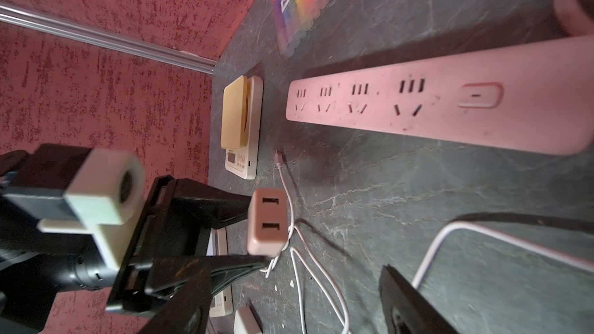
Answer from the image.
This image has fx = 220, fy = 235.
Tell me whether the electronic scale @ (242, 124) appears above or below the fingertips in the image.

above

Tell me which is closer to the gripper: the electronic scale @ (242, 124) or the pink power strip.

the pink power strip

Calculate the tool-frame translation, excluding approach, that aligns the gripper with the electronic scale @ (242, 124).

91 mm left, 38 mm down

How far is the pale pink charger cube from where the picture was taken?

155 mm

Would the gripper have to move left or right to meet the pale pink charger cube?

left

